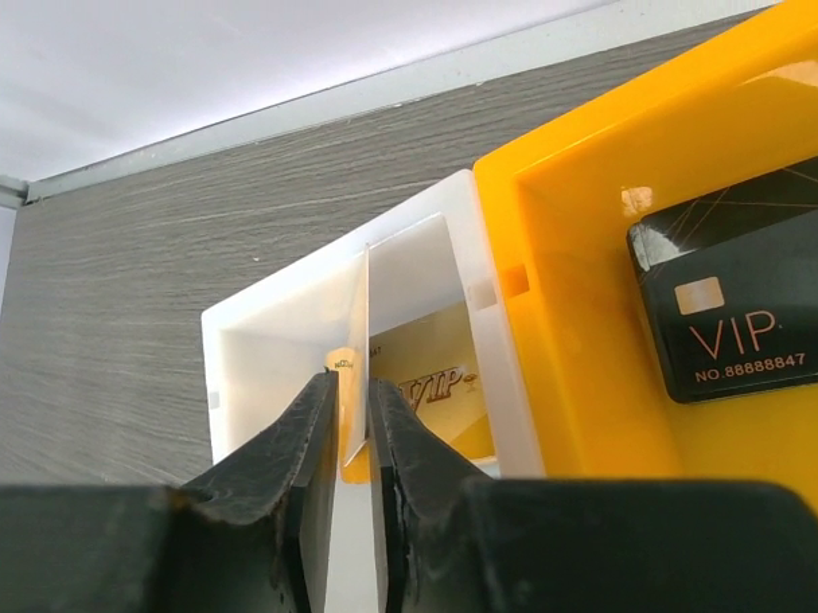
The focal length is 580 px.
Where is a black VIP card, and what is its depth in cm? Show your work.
Location: (782, 296)
Opposite edges: (776, 172), (809, 383)
Apparent size = sqrt((809 - 776)^2 + (383 - 172)^2) = 214 px
Real size: about 5.5 cm
Distance = focal length * real size / apparent size = 580 * 5.5 / 214 = 14.9 cm
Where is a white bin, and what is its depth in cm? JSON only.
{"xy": [244, 336], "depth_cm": 21.6}
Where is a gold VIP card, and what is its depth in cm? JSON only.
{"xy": [445, 397], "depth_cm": 20.1}
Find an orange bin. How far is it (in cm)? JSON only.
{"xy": [593, 269], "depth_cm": 16.0}
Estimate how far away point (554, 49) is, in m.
0.231
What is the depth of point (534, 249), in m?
0.135
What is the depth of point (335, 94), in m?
0.308
